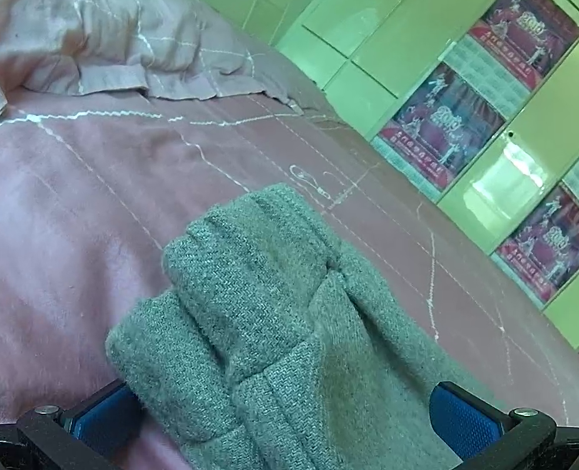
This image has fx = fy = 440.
I need to know: is the spot at pixel [346, 87] over 4 ft from the camera? Answer yes or no.
Yes
How far does the camera sit from the spot at pixel [526, 369]? Tell me briefly.
About 1.7 ft.
How far into the scene is the spot at pixel [173, 269], counting from the camera? Tell me briefly.
The spot at pixel [173, 269] sits about 0.4 ft away.
At what distance from the camera does the spot at pixel [87, 0] appear? Tell me briefly.
Somewhere near 0.9 ft.
the camera and the spot at pixel [555, 254] less than 9 ft apart? Answer yes or no.
Yes
Depth of the spot at pixel [506, 35] from the viewer? Tell me briefly.
I'd estimate 5.2 ft.
